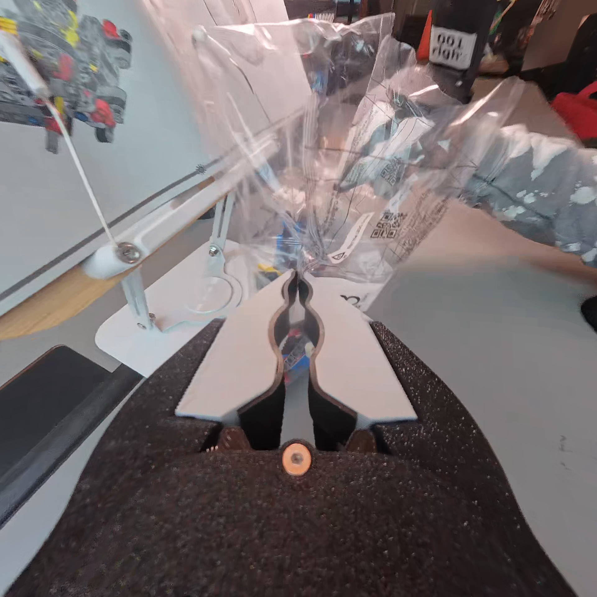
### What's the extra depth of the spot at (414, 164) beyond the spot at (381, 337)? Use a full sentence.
Relative to the camera, the spot at (414, 164) is deeper than the spot at (381, 337) by 74 mm.

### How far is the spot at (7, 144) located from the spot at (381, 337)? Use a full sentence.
The direct distance between the spot at (7, 144) and the spot at (381, 337) works out to 171 mm.

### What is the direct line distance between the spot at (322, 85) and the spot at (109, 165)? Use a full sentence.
Measured point to point, the spot at (322, 85) and the spot at (109, 165) are 187 mm apart.

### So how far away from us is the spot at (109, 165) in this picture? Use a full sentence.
In this image, the depth of the spot at (109, 165) is roughly 134 mm.

